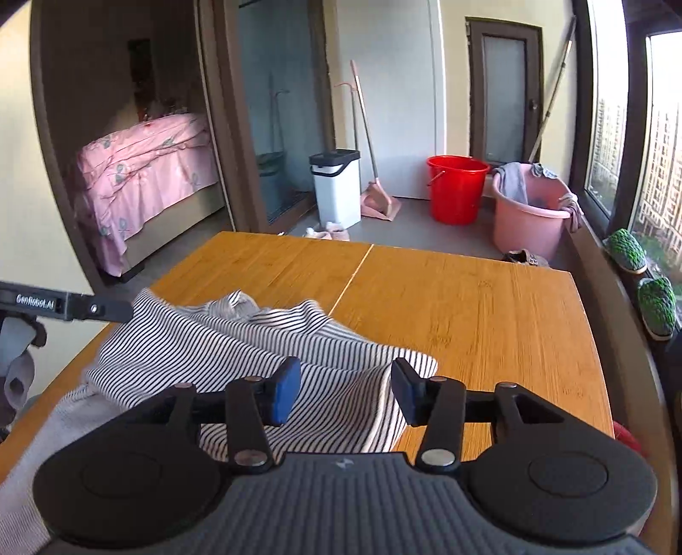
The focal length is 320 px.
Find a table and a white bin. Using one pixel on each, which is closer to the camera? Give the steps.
Table: pixel (469, 308), depth ~ 30.6 cm
White bin: pixel (337, 188), depth ~ 150.2 cm
Depths: 30.6 < 150.2
Answer: table
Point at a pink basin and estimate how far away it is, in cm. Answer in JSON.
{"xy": [529, 214], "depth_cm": 115.5}
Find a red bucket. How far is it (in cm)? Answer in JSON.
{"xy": [456, 188], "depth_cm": 150.2}
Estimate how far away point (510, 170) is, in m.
1.39
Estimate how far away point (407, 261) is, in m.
0.38
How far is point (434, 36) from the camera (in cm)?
130.0
